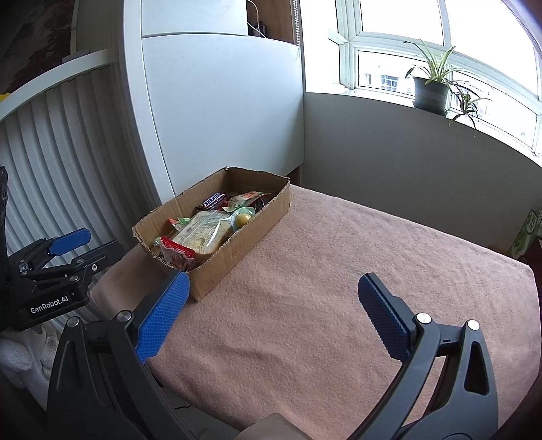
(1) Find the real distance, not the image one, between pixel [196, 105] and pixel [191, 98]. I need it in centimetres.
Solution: 2.1
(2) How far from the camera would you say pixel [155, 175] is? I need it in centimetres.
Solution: 35.6
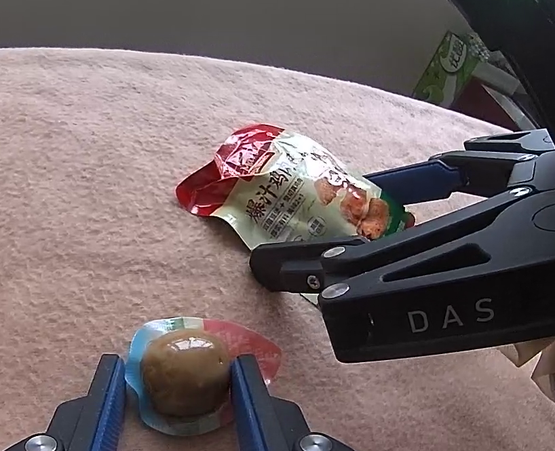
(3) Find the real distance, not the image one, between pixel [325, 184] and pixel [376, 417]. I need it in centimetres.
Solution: 9.5
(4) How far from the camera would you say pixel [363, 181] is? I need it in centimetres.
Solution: 19.2
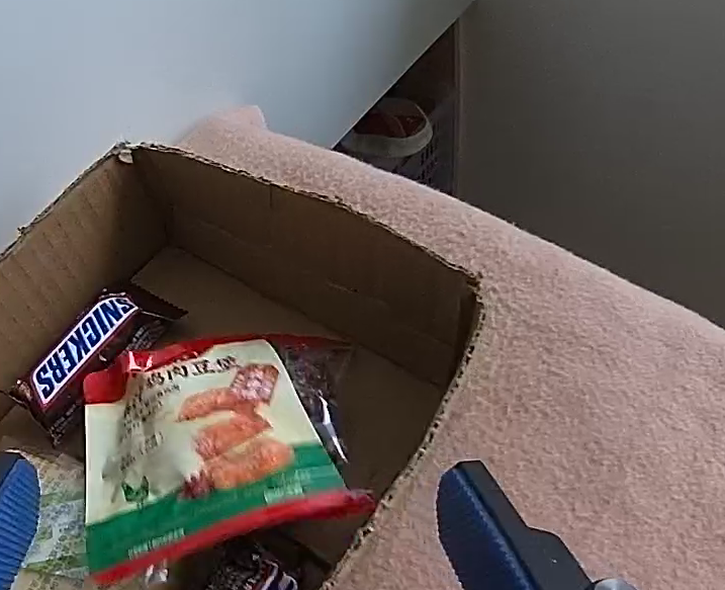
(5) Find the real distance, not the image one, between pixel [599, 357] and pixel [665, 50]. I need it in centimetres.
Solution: 46.2
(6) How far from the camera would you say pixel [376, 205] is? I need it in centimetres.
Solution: 29.1
